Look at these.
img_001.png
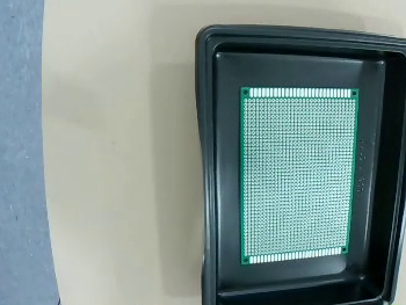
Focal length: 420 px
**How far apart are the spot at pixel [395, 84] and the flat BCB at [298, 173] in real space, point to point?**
About 86 millimetres apart.

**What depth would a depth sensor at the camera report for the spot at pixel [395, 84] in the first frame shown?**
It's about 244 millimetres away.

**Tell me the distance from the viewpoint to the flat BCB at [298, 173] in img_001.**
265 millimetres from the camera.

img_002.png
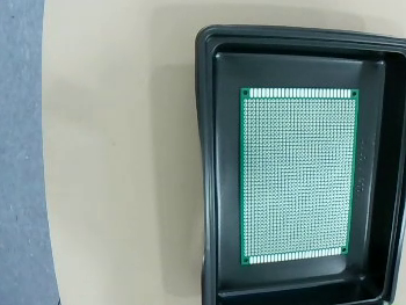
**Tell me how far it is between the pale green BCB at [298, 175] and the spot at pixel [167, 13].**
Around 131 millimetres.

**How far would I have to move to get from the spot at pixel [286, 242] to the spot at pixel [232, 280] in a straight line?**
It's about 45 millimetres.

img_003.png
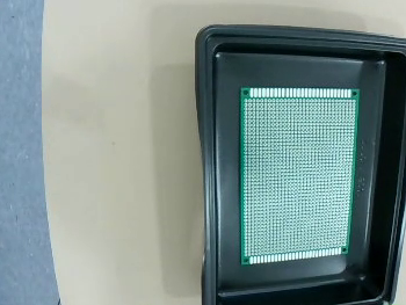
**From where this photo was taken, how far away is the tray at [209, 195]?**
Around 233 millimetres.

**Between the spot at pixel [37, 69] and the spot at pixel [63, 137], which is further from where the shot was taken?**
The spot at pixel [37, 69] is the farther one.

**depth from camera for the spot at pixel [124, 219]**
263 millimetres, roughly.

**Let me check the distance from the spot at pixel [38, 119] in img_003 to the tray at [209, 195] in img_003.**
About 975 millimetres, straight-line.

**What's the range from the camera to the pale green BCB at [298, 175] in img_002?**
266 millimetres or so.

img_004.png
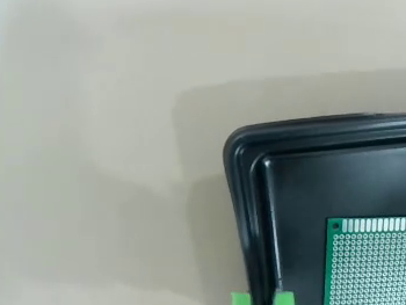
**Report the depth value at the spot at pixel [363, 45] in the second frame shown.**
222 millimetres.

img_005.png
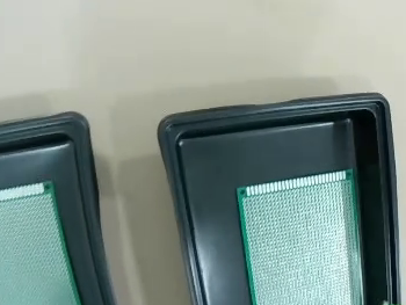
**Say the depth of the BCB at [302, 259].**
It's roughly 261 millimetres from the lens.

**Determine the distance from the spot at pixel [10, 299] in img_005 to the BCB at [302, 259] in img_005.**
approx 187 millimetres

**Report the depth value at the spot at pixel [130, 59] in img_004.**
Roughly 160 millimetres.

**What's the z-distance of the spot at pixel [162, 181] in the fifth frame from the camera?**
Somewhere near 242 millimetres.

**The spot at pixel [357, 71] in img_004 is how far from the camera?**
Maybe 153 millimetres.

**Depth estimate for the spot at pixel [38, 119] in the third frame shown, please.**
Around 1088 millimetres.

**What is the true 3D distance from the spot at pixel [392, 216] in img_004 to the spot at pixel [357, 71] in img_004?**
That's roughly 59 millimetres.

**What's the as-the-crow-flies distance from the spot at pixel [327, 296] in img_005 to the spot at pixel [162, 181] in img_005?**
Somewhere around 137 millimetres.

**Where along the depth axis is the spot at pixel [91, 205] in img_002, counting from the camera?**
Its depth is about 259 millimetres.

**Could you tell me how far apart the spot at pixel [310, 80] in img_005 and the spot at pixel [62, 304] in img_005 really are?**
The distance is about 205 millimetres.

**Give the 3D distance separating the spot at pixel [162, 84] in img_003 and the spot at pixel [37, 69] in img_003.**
About 933 millimetres, straight-line.

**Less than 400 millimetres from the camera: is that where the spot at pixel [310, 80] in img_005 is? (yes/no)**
yes

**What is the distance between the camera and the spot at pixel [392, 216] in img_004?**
About 153 millimetres from the camera.

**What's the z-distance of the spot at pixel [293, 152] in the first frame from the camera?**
The spot at pixel [293, 152] in the first frame sits about 262 millimetres away.

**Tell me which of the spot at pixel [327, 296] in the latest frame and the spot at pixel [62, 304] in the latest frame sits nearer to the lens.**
The spot at pixel [62, 304] in the latest frame, by the look of it.

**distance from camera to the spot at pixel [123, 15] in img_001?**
Roughly 237 millimetres from the viewpoint.

